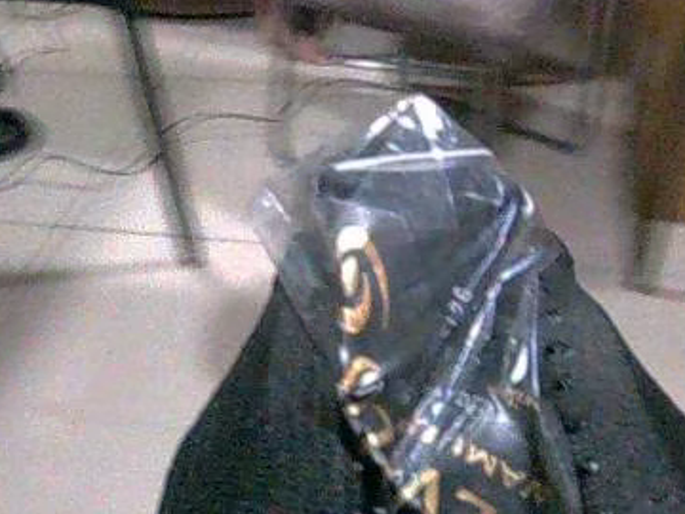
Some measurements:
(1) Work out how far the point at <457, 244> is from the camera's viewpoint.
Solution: 7.8cm
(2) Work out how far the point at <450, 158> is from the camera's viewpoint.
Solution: 9.0cm
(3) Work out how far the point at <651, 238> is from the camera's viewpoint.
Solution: 109.3cm
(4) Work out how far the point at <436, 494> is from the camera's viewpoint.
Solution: 6.3cm
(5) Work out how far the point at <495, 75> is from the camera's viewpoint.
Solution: 103.8cm
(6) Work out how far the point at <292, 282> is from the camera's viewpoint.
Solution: 7.5cm
